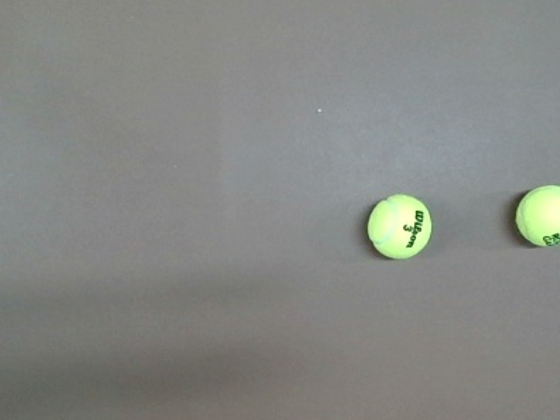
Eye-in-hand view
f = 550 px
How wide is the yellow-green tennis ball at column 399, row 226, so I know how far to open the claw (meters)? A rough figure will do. 0.07 meters
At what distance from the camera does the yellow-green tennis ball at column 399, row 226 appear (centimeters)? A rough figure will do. 57 centimeters
